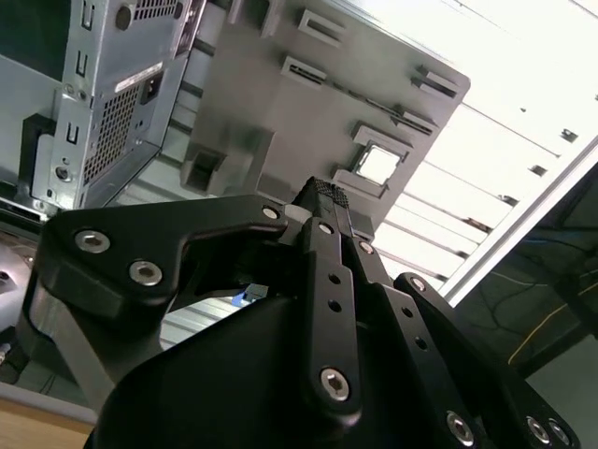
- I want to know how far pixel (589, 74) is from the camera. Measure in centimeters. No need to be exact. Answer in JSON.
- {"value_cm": 32}
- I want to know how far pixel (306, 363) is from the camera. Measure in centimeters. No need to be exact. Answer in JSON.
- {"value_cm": 7}
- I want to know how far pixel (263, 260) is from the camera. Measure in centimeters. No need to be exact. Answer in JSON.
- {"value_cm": 11}
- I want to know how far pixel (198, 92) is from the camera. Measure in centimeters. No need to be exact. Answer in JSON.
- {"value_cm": 35}
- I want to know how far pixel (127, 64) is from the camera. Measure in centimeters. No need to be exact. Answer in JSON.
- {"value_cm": 20}
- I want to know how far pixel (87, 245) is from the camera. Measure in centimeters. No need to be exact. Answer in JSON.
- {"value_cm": 7}
